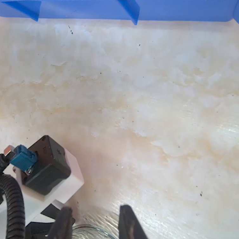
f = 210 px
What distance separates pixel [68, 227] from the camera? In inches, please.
3 in
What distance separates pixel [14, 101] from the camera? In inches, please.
12 in
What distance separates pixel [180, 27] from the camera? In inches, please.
9 in
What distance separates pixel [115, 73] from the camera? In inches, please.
10 in
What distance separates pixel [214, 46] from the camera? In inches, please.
9 in
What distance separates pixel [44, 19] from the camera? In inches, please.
12 in
